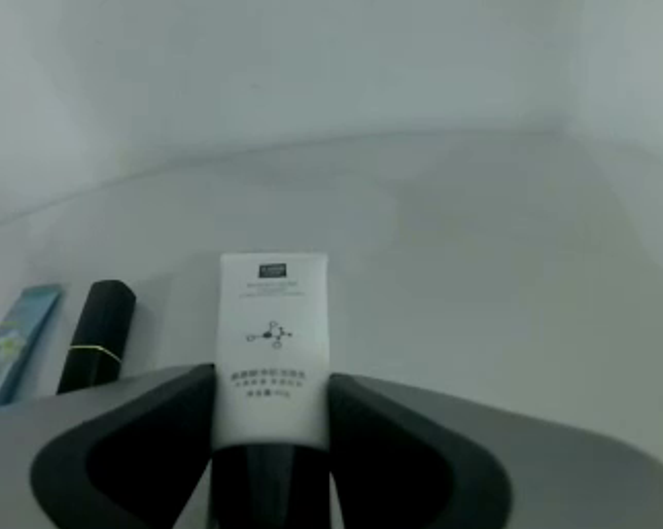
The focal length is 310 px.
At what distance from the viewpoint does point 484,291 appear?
0.140 m

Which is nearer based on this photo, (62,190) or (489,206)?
(489,206)

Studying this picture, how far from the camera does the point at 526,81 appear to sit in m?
0.194

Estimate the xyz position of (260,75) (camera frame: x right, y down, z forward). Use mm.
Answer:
(-46, -128, 181)

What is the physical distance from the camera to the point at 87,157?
0.207 m

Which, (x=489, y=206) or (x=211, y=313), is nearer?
(x=211, y=313)

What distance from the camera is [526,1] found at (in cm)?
15.1

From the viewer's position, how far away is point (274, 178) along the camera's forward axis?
200 mm

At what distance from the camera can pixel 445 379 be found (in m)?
0.118

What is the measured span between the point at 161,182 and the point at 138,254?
0.075 metres

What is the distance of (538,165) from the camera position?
19.3 centimetres

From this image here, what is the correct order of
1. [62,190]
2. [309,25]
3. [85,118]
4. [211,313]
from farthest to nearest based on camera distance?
[62,190] → [85,118] → [309,25] → [211,313]

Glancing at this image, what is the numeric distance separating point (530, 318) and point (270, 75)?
0.205 metres

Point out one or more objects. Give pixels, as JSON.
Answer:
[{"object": "white tube", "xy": [272, 326]}]

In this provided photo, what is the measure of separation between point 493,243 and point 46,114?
33.7 centimetres

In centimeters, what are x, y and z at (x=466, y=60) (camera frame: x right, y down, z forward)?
(9.9, -13.6, 18.3)

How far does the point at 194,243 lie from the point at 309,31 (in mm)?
153

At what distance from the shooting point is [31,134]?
0.593ft
